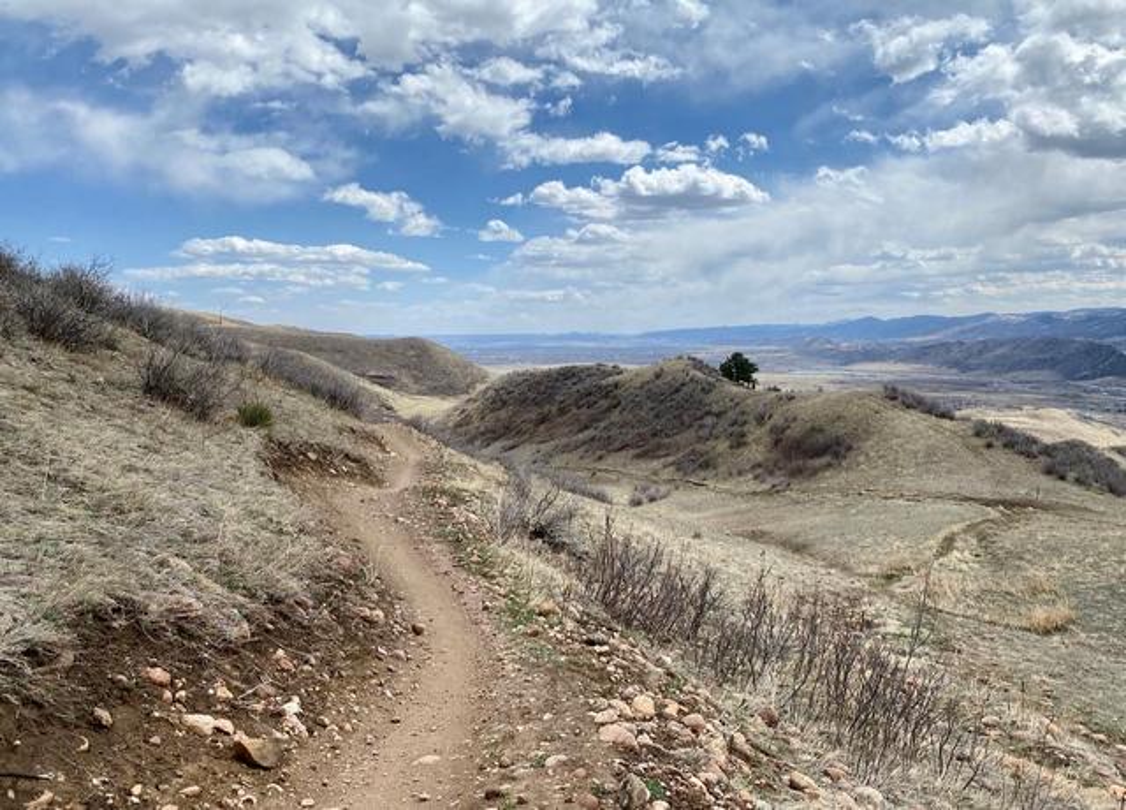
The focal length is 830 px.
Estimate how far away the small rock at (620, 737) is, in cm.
483.2
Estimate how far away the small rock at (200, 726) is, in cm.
456.2
